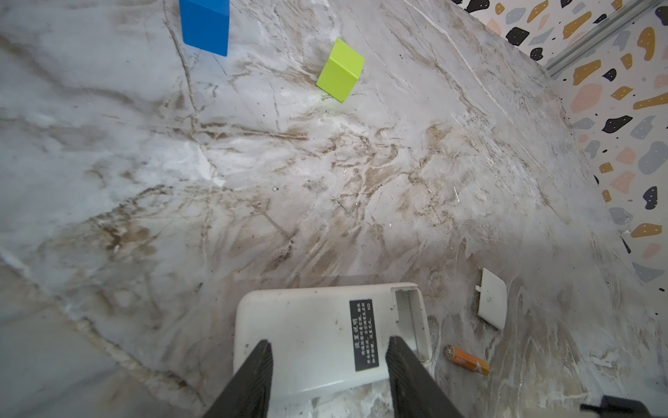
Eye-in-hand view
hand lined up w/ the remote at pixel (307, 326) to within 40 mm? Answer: yes
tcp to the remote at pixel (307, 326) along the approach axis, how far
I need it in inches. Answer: 1.3 in
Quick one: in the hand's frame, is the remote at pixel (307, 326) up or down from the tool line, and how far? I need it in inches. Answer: 0.9 in down
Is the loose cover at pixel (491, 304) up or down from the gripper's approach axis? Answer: down
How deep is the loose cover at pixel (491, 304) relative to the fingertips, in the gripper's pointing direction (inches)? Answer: 4.1 in
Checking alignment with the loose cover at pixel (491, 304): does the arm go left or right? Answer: right
